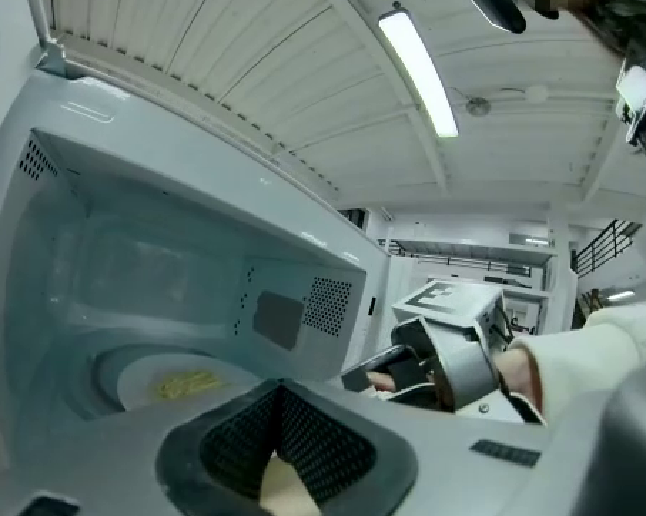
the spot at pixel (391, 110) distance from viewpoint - 198 centimeters
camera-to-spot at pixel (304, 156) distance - 307 centimeters
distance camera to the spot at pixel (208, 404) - 6 centimeters
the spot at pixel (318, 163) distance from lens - 319 centimeters
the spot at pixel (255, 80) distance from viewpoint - 180 centimeters
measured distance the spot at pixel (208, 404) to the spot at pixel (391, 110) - 257 centimeters
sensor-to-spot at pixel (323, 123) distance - 236 centimeters
